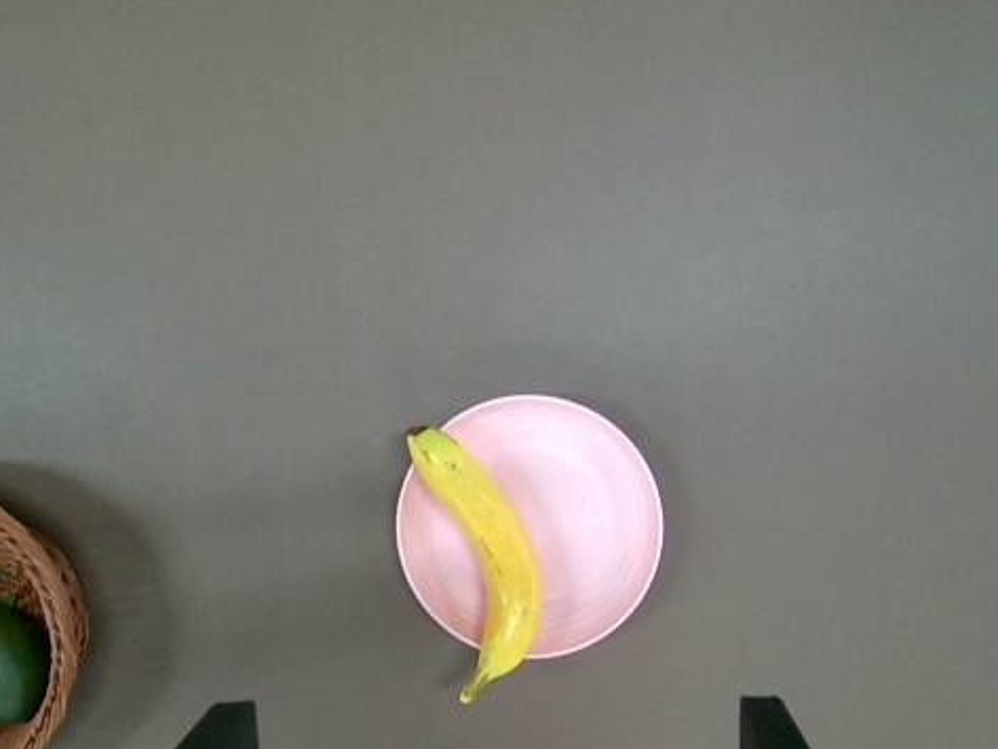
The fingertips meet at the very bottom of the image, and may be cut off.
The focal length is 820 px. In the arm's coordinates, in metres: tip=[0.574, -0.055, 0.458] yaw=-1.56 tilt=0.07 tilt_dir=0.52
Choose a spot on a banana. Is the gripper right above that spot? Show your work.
Banana: at (461, 486)
Going straight down, the gripper lands at: (556, 464)
Error right in the image ≈ -0.065 m
Error up in the image ≈ -0.009 m
Image right, in the arm's axes = (cos(yaw), sin(yaw)) = (cos(-1.56), sin(-1.56)) = (0.011, -1.000)
Image up, in the arm's axes = (-sin(yaw), cos(yaw)) = (1.000, 0.011)
Move = error right * image right + error up * image up = -0.065 * (0.011, -1.000) + (-0.009) * (1.000, 0.011) = (-0.010, 0.065) m
Target = tip + move = (0.574, -0.055) + (-0.010, 0.065) = (0.564, 0.010) m
Distance to move = sqrt((-0.010)^2 + 0.065^2) = 0.066 m
Lined up (within 0.02 m)? 0.066 >= 0.02, so no
